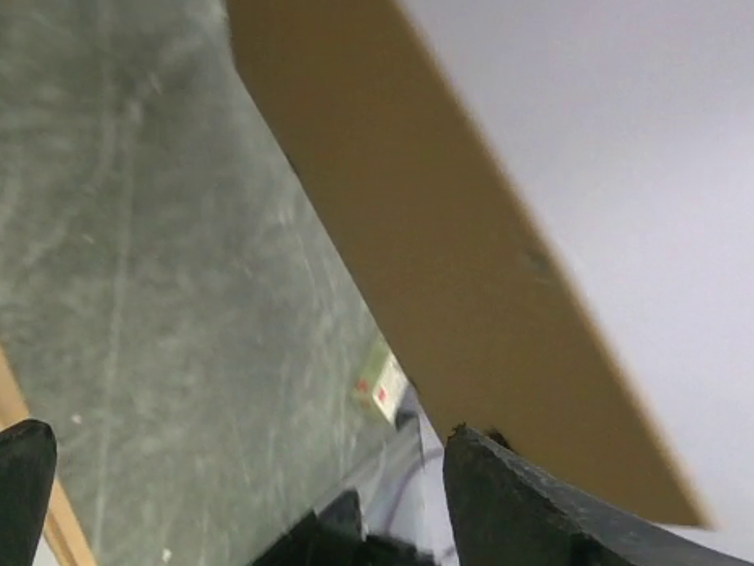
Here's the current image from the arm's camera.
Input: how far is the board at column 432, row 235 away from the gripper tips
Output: 219 millimetres.
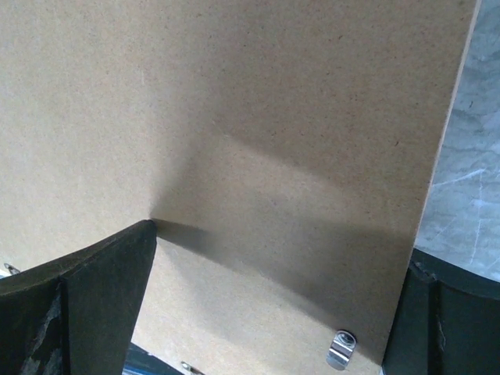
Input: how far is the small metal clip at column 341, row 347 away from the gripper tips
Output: 58 millimetres.
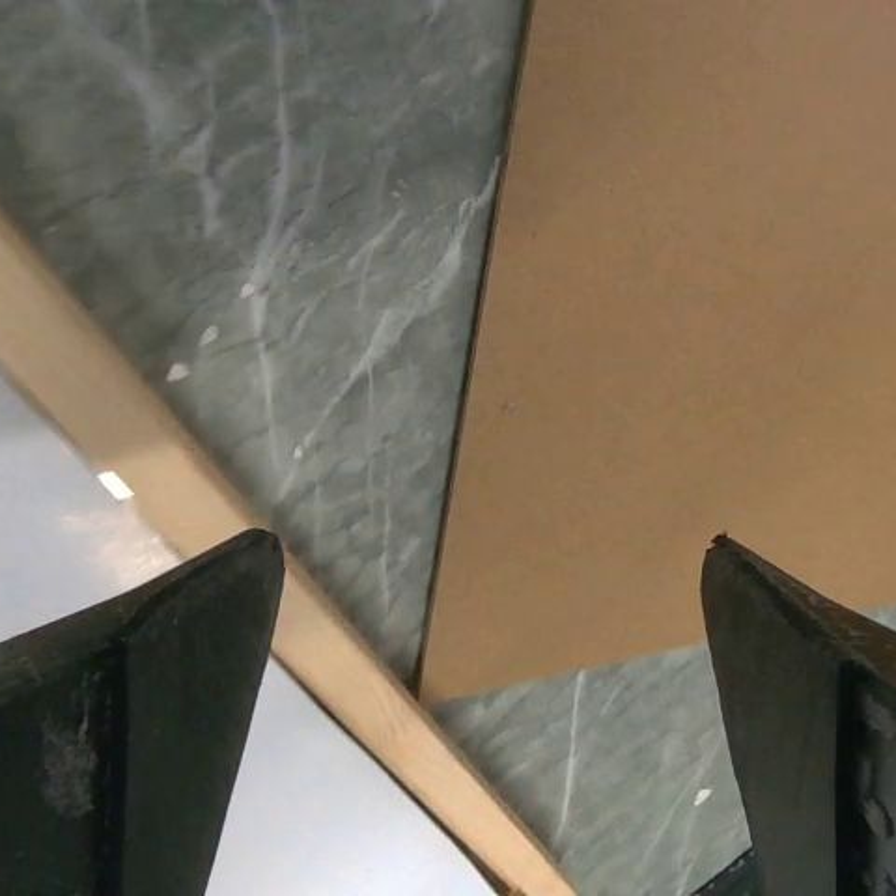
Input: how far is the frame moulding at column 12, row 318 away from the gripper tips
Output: 102 millimetres.
